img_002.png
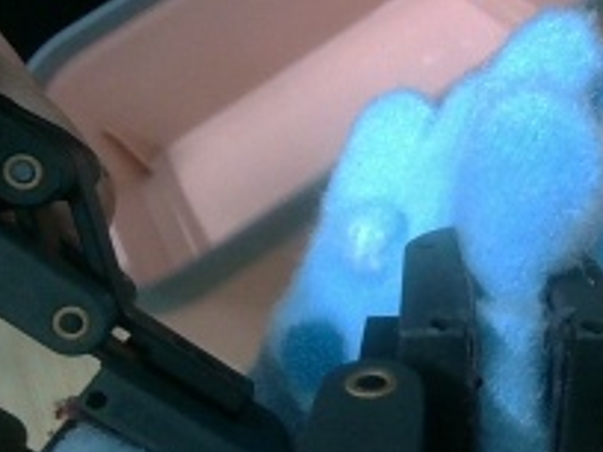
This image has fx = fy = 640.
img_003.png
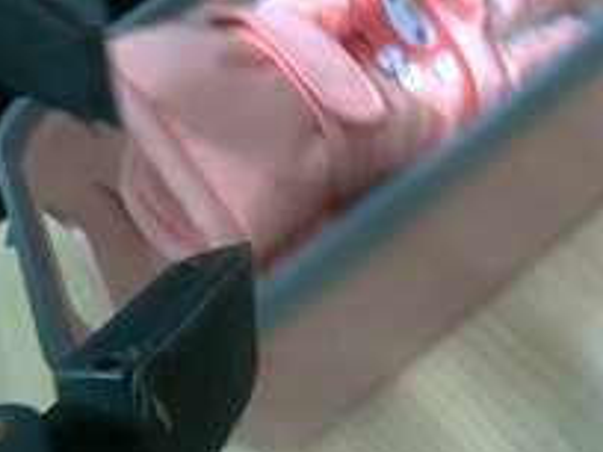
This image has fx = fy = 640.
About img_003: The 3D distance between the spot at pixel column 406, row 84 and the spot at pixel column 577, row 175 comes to 3 inches.
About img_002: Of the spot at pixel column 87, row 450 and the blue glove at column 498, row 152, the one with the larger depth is the spot at pixel column 87, row 450.
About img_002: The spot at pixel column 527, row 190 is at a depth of 3 inches.
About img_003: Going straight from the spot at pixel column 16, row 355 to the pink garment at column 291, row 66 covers 9 inches.
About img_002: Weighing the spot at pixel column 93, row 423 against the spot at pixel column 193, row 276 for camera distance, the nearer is the spot at pixel column 93, row 423.
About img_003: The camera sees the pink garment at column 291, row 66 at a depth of 8 inches.
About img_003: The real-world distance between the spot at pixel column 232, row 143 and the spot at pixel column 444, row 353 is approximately 4 inches.
